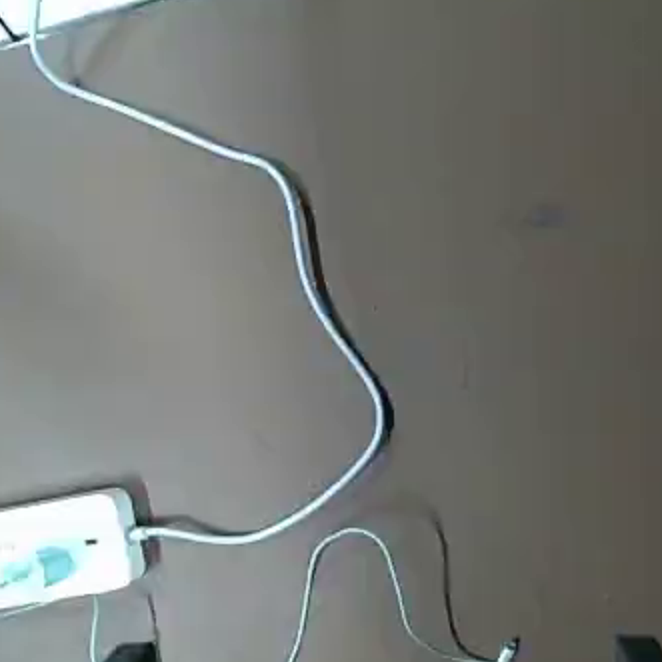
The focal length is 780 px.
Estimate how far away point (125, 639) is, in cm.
72.0
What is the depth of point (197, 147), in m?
0.676
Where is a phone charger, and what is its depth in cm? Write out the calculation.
Pixel: (47, 551)
Opposite edges: (32, 505), (50, 601)
Size in the image = sqrt((50 - 32)^2 + (601 - 505)^2) = 98 px
Physical size ≈ 8.9 cm
Distance from the camera = focal length * physical size / size in the image = 780 * 8.9 / 98 = 70.8 cm
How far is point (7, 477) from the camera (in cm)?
72.1
